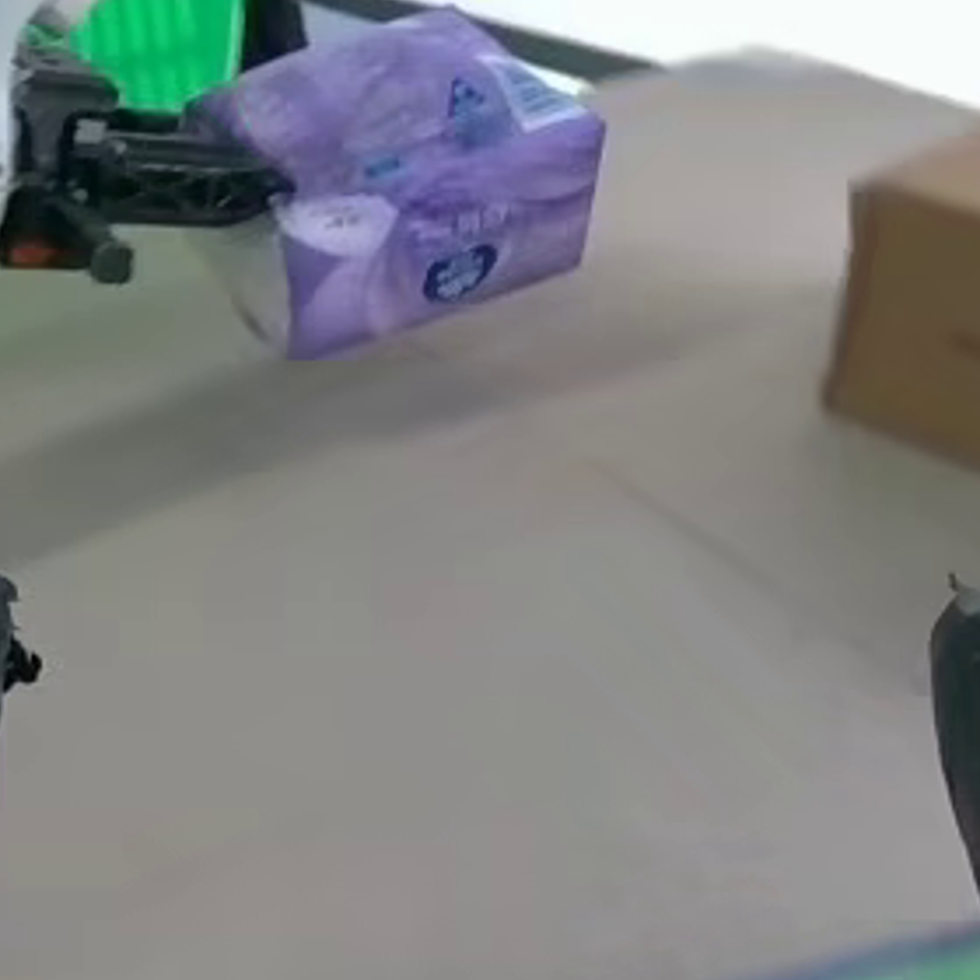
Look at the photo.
A grasp on the tissue pack at (439, 162) requires a jaw opening of about 110 mm.
The range from the camera to the tissue pack at (439, 162) is 438 mm.
